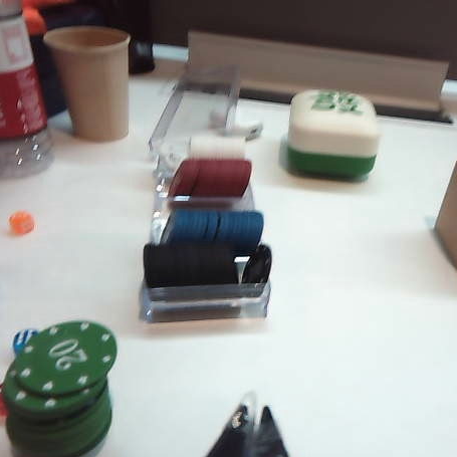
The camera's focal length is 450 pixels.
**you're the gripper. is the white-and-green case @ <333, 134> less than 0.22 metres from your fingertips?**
No.

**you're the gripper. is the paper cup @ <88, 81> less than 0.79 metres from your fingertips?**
Yes.

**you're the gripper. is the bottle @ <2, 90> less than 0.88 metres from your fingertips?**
Yes.

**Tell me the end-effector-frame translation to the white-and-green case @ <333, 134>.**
Right by 0.039 metres, down by 0.035 metres, forward by 0.344 metres.

